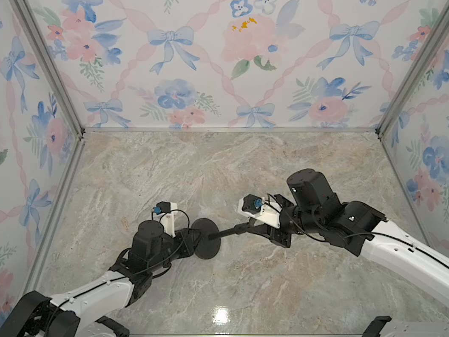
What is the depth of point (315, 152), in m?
1.17
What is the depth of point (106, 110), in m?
1.20
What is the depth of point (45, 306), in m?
0.47
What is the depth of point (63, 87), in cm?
110.0
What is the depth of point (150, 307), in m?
0.83
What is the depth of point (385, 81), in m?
1.10
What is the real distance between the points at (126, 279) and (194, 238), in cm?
24.5
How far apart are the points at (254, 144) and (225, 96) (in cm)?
20.6
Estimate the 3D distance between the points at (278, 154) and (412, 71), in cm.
50.9
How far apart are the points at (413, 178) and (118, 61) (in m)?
1.07
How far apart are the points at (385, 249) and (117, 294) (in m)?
0.46
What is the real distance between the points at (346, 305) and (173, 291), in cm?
45.9
